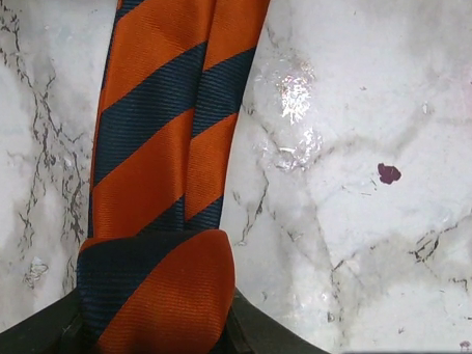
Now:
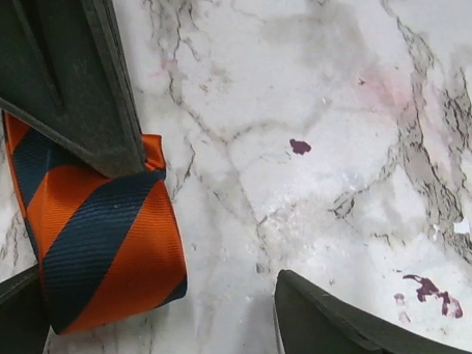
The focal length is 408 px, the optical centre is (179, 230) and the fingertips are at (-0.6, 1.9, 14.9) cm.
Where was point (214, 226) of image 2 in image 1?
[287, 270]
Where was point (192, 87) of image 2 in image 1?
[266, 88]
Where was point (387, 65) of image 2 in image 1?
out of view
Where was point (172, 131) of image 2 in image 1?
[242, 152]
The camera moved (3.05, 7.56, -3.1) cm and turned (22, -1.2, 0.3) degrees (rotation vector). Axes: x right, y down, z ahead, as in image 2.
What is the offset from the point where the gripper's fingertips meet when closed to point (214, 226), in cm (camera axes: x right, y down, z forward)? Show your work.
In image 1: (287, 270)
Lens distortion: small
Corrected for the turn = (287, 270) rotated by (-22, 1.2, -0.3) degrees = (311, 443)
Parallax in y = 443 - 226 = 217 px
Pixels from centre = 443 - 230 = 213 px
Depth = (focal length · move down - pixels from centre · move ahead) / parallax = (408 · 7.56 - 213 · (-3.1)) / 217 = (3084.48 - (-660.3)) / 217 = 3744.78 / 217 = 17.3 cm
Right of the camera = (x - centre x) · depth / focal length = (214 - 179) · 17.3 / 408 = 1.5 cm
Down from the camera = (y - centre y) · depth / focal length = (226 - 230) · 17.3 / 408 = -0.2 cm
Offset = (right, down, depth) - fingertips = (1.5, -0.2, 17.3) - (-0.6, 1.9, 14.9) = (2.1, -2.1, 2.4) cm
Between the fingers? no
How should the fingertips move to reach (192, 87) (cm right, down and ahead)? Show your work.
In image 1: (266, 88)
Lens distortion: small
Corrected for the turn = (266, 88) rotated by (-22, 1.2, -0.3) degrees = (270, 249)
Parallax in y = 249 - 87 = 162 px
Pixels from centre = 249 - 230 = 19 px
Depth = (focal length · move down - pixels from centre · move ahead) / parallax = (408 · 7.56 - 19 · (-3.1)) / 162 = (3084.48 - (-58.9)) / 162 = 3143.38 / 162 = 19.4 cm
Right of the camera = (x - centre x) · depth / focal length = (192 - 179) · 19.4 / 408 = 0.6 cm
Down from the camera = (y - centre y) · depth / focal length = (87 - 230) · 19.4 / 408 = -6.8 cm
Offset = (right, down, depth) - fingertips = (0.6, -6.8, 19.4) - (-0.6, 1.9, 14.9) = (1.2, -8.7, 4.5) cm
Between the fingers? no
